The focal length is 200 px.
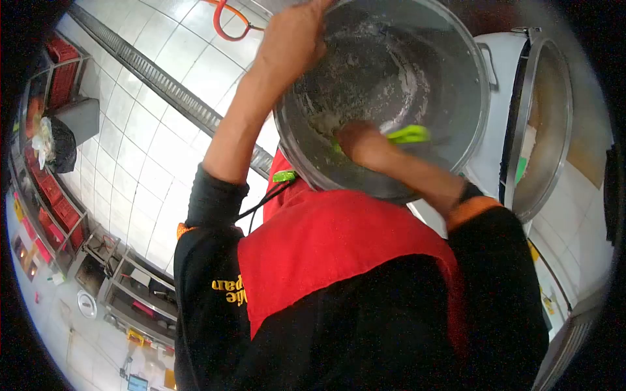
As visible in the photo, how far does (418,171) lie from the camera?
23.5 centimetres

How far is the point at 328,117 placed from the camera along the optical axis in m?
0.473

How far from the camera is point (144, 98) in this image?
902mm

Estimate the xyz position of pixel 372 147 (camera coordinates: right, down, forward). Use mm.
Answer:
(85, -69, 273)

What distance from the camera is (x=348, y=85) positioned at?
44.3cm

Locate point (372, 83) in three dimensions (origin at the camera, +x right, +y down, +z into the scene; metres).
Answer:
(0.152, -0.288, 0.439)

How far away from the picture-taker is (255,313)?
13.4 centimetres

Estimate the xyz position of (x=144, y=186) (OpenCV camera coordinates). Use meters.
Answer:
(-1.399, -0.075, 1.218)

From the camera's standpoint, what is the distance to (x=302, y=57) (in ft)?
0.521

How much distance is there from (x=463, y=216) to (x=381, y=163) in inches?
5.50

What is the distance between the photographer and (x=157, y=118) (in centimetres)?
95.9

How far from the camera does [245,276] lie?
0.163 m

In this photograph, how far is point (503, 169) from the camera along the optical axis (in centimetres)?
23.1
